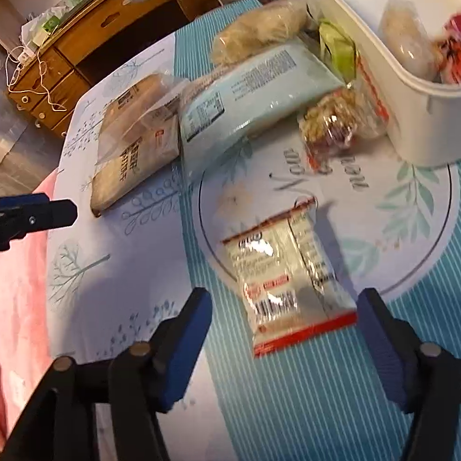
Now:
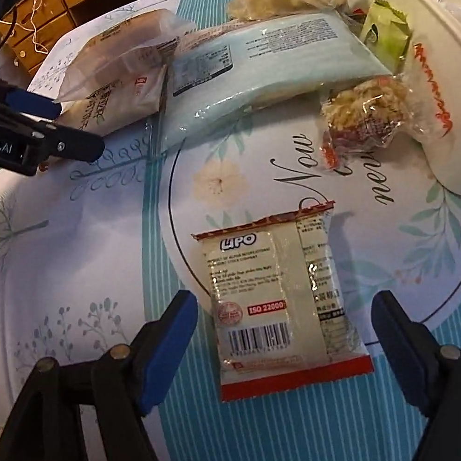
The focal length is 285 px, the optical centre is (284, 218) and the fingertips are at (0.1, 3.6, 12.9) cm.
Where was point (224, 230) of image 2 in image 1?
[241, 234]
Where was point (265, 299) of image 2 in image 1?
[274, 277]
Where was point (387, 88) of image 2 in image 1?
[341, 98]
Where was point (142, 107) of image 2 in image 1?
[165, 154]
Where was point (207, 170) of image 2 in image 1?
[224, 192]
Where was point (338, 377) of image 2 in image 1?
[334, 328]
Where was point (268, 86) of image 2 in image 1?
[253, 119]
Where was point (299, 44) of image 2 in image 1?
[269, 79]
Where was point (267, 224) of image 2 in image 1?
[268, 224]
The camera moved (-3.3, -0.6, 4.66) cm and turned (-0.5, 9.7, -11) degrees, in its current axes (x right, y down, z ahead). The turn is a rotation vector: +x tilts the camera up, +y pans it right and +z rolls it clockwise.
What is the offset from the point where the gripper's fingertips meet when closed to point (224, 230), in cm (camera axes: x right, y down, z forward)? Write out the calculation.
In image 1: (241, 234)
Lens distortion: small
With the camera's turn undone = (241, 234) rotated by (0.5, -9.7, 11) degrees = (188, 219)
Shift in x = 188 - 224 = -36 px
Pixels from centre = 188 - 284 = -96 px
Depth = (focal length × move right - pixels from centre × move ahead) / shift = (285 × (-3.3) - (-96) × 4.66) / (-36) = (-940.5 - (-447.36)) / (-36) = -493.14 / (-36) = 13.7 cm
Right of the camera = (x - centre x) × depth / focal length = (224 - 284) × 13.7 / 285 = -2.9 cm
Down from the camera = (y - centre y) × depth / focal length = (230 - 218) × 13.7 / 285 = 0.6 cm
From the fingertips = (right, down, depth) - fingertips = (-2.9, 0.6, 13.7) - (0.1, 3.6, 12.9) = (-3.0, -3.0, 0.8) cm
Would the fingertips close on that exact spot? no
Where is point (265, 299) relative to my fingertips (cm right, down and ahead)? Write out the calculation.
In image 1: (274, 277)
Lens distortion: small
With the camera's turn undone = (274, 277) rotated by (0.5, -9.7, 11) degrees = (214, 268)
Shift in x = 214 - 265 = -51 px
Pixels from centre = 214 - 284 = -70 px
Depth = (focal length × move right - pixels from centre × move ahead) / shift = (285 × (-3.3) - (-70) × 4.66) / (-51) = (-940.5 - (-326.2)) / (-51) = -614.3 / (-51) = 12.0 cm
Right of the camera = (x - centre x) × depth / focal length = (265 - 284) × 12.0 / 285 = -0.8 cm
Down from the camera = (y - centre y) × depth / focal length = (299 - 218) × 12.0 / 285 = 3.4 cm
From the fingertips = (right, down, depth) - fingertips = (-0.8, 3.4, 12.0) - (0.1, 3.6, 12.9) = (-0.9, -0.2, -0.9) cm
Would the fingertips close on that exact spot? yes
